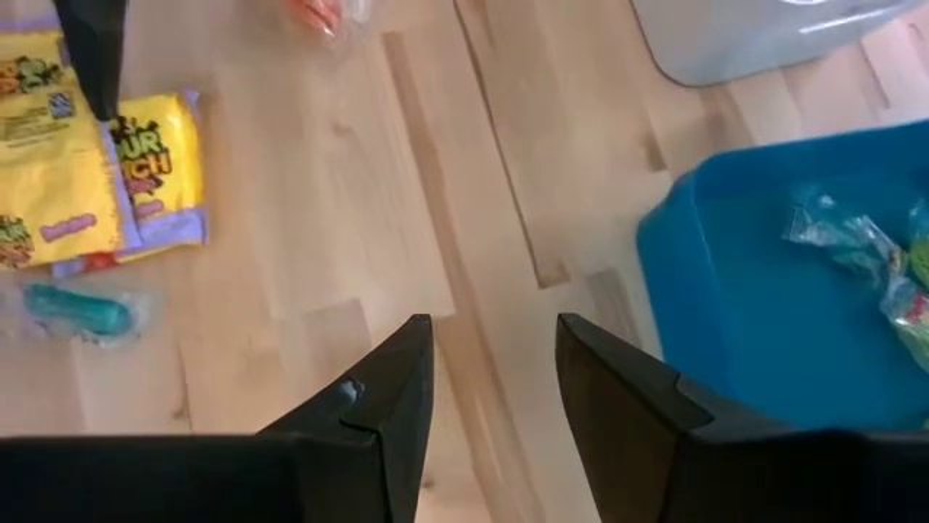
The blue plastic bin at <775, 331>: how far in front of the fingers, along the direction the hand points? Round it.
12cm in the pointing direction.
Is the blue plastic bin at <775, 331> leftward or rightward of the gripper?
From what I can see, right.
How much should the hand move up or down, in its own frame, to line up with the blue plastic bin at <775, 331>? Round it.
You'd move 7cm down.
